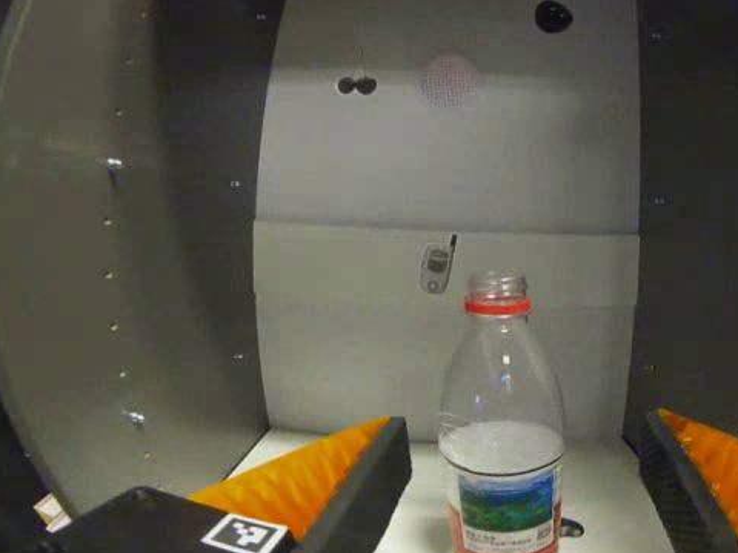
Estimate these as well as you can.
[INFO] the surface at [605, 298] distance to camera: 39.8 cm.
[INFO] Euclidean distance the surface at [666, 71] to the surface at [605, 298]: 23.3 cm.
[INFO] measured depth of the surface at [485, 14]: 38.2 cm.
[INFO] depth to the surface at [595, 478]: 36.7 cm.
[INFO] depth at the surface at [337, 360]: 44.6 cm.
